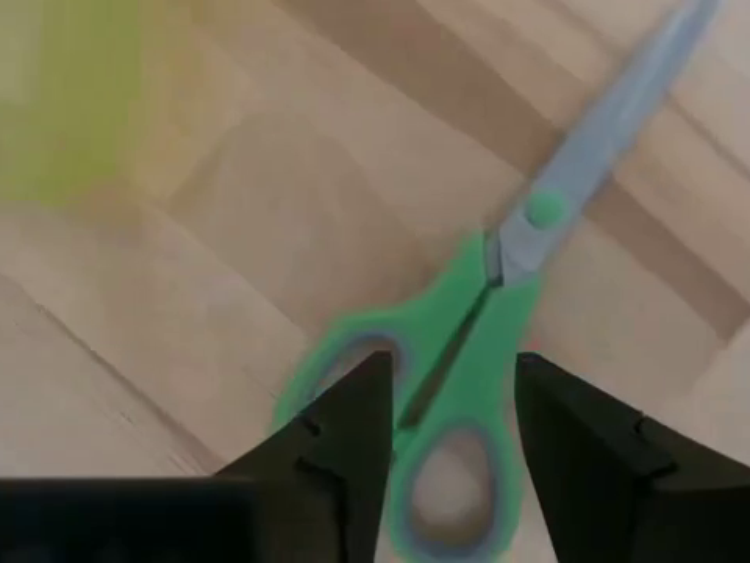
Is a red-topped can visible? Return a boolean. false
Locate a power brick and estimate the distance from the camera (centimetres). power brick not found
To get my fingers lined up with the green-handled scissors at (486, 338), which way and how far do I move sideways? right 1.0cm
